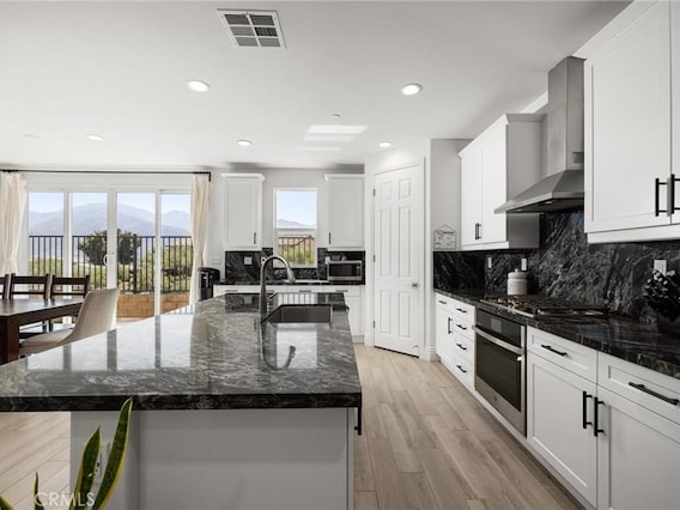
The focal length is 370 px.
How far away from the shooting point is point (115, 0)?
6.67 ft

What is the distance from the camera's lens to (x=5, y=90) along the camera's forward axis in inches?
125

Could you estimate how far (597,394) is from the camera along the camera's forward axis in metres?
1.61

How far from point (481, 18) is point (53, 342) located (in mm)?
4145

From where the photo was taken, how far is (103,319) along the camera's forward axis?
330cm

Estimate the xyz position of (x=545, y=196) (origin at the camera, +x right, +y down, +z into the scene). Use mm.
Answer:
(1303, -368, 2348)

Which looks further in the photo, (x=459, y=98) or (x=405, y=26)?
(x=459, y=98)

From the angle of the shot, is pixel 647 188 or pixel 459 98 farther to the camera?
pixel 459 98

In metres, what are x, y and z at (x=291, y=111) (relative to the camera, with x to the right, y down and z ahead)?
(-0.47, -1.38, 3.61)

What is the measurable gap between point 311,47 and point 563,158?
6.17 ft

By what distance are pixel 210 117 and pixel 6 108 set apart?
1867 millimetres

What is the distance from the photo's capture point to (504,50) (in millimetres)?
2495

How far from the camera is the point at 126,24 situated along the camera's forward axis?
2236mm

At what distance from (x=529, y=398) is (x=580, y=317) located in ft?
1.82

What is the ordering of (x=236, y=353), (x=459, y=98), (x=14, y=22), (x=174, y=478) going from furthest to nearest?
(x=459, y=98), (x=14, y=22), (x=236, y=353), (x=174, y=478)

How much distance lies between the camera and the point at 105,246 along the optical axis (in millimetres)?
5955

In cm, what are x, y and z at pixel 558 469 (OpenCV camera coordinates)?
(111, 110, 189)

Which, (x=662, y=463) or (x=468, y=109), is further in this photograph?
(x=468, y=109)

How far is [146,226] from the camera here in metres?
5.99

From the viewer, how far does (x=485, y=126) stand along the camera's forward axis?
3993 mm

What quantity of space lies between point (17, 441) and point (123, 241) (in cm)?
396

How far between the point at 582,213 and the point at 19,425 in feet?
14.3

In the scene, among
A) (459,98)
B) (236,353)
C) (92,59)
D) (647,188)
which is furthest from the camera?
(459,98)
